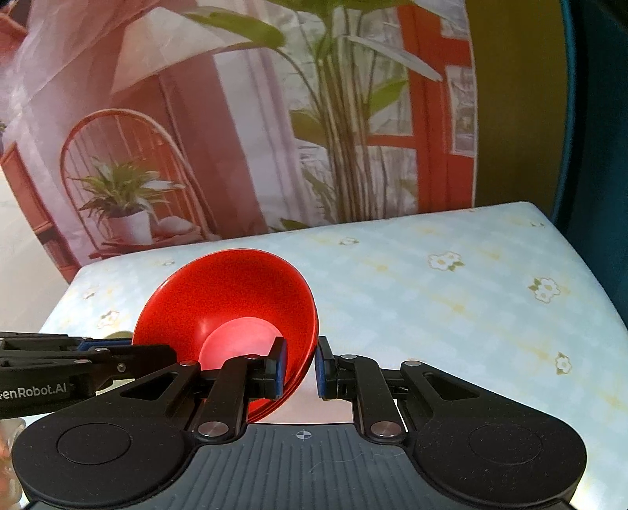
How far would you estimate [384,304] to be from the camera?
0.313 meters

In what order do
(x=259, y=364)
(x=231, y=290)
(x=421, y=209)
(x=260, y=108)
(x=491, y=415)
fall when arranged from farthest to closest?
(x=421, y=209)
(x=260, y=108)
(x=231, y=290)
(x=259, y=364)
(x=491, y=415)

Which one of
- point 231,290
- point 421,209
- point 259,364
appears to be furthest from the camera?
point 421,209

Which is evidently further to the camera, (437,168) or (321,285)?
(437,168)

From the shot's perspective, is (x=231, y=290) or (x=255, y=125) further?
(x=255, y=125)

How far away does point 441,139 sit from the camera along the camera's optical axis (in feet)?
1.286

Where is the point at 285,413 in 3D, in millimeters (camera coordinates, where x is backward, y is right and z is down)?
(-242, -12, 124)

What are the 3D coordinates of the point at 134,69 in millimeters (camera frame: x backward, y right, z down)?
(-367, -296, -371)

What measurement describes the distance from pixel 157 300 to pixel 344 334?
0.616 feet

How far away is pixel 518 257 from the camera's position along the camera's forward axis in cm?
31.0

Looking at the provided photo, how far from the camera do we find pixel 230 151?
472 millimetres

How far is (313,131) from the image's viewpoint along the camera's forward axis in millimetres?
430

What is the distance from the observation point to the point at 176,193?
0.545m

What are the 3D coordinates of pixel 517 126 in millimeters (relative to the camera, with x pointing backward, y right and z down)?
(-338, 364, -248)

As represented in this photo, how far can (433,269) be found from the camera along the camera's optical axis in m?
0.335

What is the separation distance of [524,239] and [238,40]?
0.522 meters

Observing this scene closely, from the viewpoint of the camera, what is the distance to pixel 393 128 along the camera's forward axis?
398 mm

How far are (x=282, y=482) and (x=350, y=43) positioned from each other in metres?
0.467

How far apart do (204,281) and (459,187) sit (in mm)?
447

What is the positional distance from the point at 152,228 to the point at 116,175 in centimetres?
15.2

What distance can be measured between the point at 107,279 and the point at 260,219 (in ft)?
1.123

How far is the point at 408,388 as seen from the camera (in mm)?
77

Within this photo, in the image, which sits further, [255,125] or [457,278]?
[255,125]
